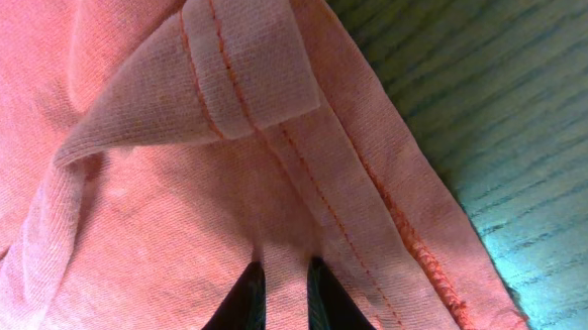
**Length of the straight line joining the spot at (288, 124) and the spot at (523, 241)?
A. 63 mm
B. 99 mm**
A

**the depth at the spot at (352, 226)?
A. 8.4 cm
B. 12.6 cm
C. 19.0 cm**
A

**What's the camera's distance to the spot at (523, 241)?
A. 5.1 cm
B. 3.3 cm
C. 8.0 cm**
C

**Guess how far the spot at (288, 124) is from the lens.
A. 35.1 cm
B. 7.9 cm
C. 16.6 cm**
B

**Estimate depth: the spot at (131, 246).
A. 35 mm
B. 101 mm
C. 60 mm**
B

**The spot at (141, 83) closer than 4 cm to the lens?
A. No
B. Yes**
A

